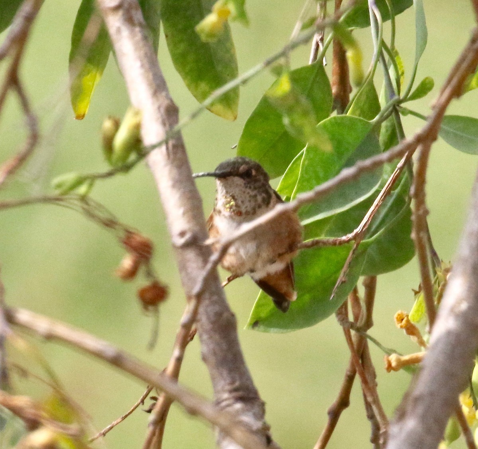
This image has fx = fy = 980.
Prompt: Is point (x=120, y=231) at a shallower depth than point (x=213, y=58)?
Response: Yes.

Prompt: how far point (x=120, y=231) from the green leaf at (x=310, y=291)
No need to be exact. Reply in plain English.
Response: The distance is about 125 millimeters.

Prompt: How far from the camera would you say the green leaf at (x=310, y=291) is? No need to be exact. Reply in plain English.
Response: 387 millimeters or so.

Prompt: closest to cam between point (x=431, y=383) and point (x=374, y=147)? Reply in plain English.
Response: Pretty sure it's point (x=431, y=383).

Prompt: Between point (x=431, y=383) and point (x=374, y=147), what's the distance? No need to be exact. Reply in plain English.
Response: 148 millimeters or so.

